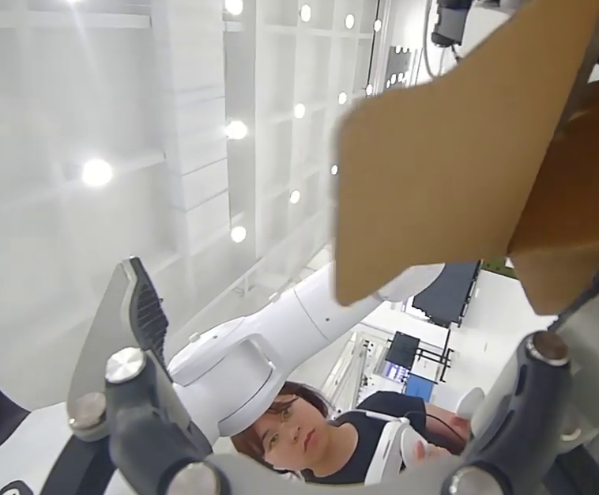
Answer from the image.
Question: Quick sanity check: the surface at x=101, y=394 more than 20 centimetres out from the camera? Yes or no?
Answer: No.

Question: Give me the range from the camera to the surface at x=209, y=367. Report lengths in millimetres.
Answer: 485

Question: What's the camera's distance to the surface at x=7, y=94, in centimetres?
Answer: 309.9

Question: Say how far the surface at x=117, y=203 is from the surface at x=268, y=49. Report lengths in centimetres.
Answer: 244.9

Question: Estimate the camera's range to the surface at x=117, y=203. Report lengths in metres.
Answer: 4.059

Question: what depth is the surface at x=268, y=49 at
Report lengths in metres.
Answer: 4.462

